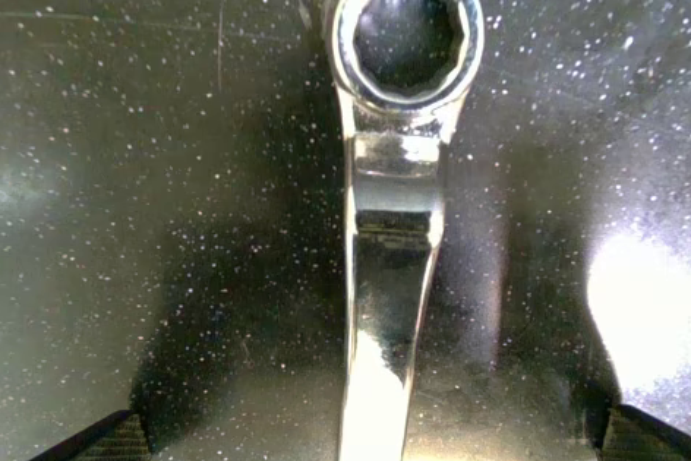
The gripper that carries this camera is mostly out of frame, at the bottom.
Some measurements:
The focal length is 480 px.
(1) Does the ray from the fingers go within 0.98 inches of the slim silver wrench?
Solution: Nope
